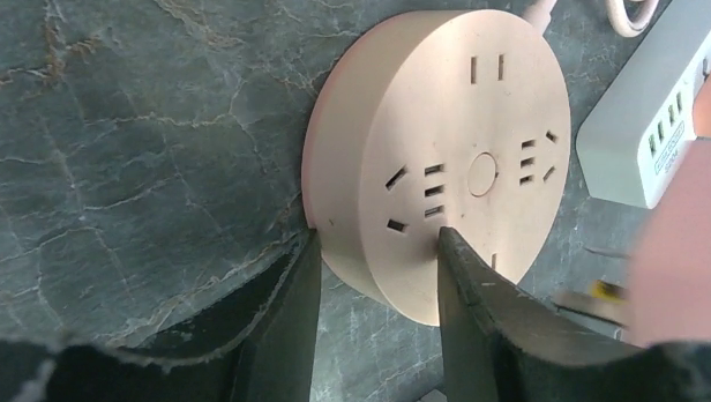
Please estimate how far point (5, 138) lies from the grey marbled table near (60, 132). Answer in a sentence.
The straight-line distance between point (5, 138) and the grey marbled table near (60, 132) is 10mm.
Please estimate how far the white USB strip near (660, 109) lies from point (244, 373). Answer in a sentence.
The straight-line distance between the white USB strip near (660, 109) and point (244, 373) is 231mm.
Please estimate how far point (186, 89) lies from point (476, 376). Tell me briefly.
The straight-line distance between point (186, 89) and point (476, 376) is 93mm.
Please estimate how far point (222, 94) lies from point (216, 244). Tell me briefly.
The straight-line distance between point (222, 94) and point (216, 244) is 40mm.
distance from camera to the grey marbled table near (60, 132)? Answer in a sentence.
Judging by eye, the grey marbled table near (60, 132) is 110mm from the camera.
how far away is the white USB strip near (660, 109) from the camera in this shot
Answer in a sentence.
The distance between the lens and the white USB strip near (660, 109) is 222mm.
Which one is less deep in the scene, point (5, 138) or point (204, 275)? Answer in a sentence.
For point (5, 138) versus point (204, 275), closer to the camera is point (5, 138).
